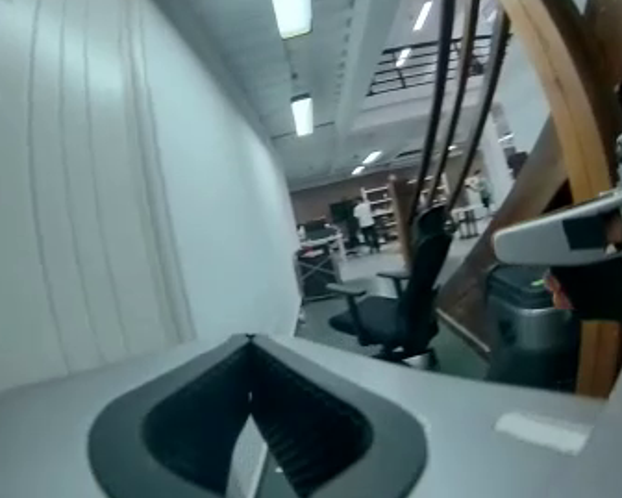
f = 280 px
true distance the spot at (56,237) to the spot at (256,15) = 6.2 feet
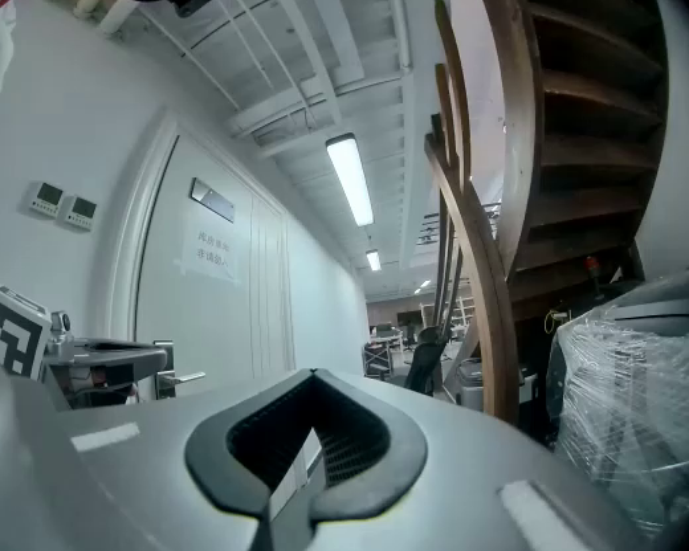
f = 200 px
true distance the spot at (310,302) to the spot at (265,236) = 2.5 feet
